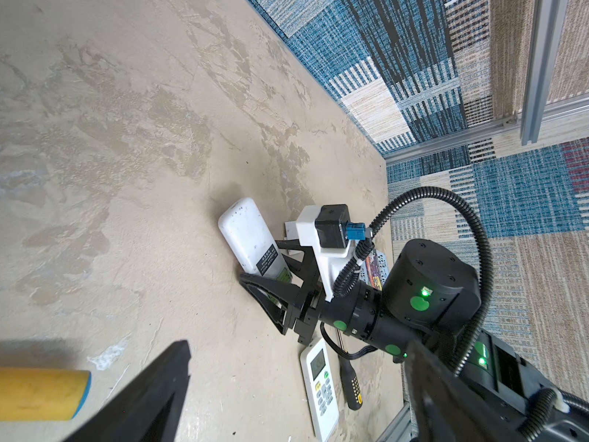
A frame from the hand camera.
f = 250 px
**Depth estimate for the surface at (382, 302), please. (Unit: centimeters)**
26.1

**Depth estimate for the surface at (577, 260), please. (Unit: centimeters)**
57.5

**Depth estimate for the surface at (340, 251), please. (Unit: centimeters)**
22.4

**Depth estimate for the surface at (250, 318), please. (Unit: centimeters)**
31.6

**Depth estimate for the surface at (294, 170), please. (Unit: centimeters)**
42.7

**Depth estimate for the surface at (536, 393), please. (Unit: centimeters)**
22.5

